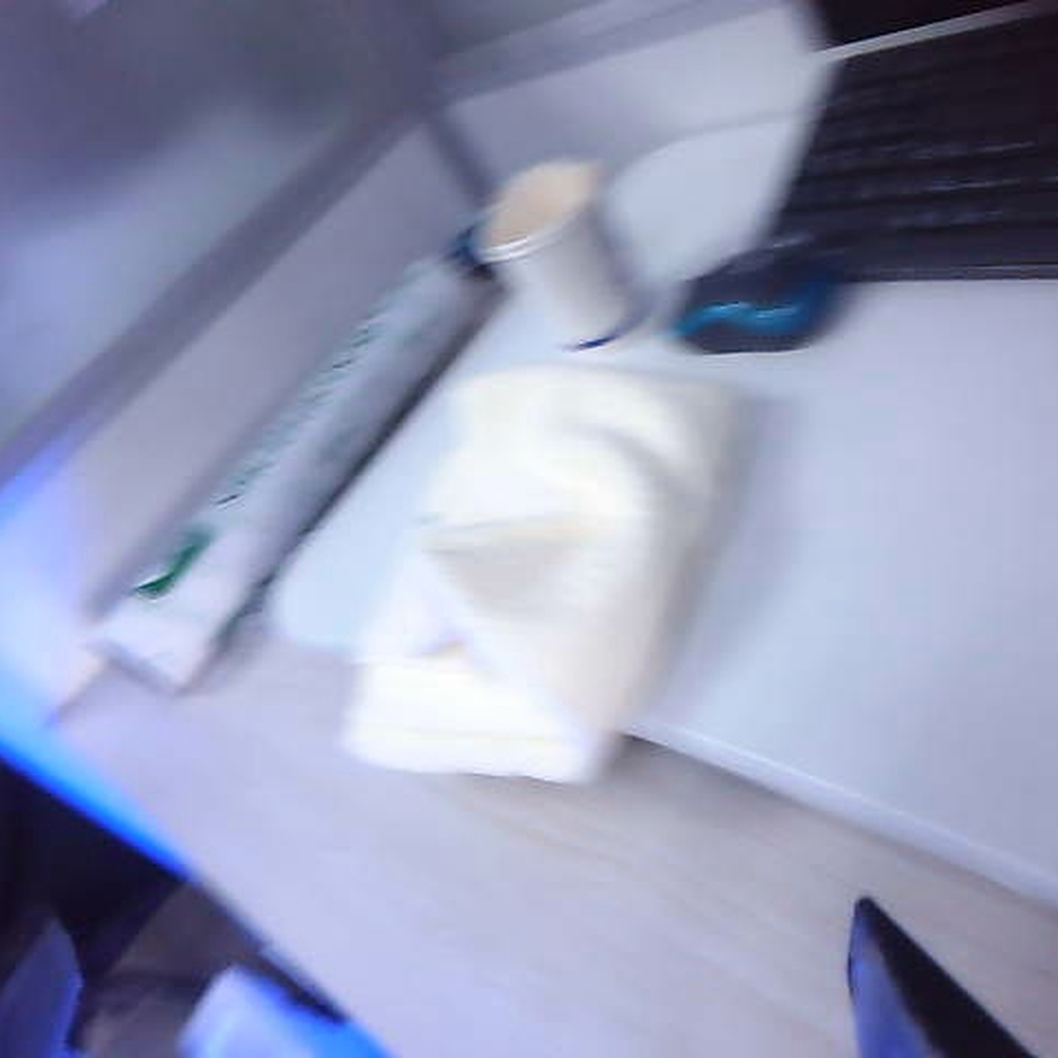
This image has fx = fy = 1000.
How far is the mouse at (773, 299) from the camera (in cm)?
51.4
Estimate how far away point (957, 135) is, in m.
0.487
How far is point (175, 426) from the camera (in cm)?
76.7
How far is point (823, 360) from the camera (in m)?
0.483
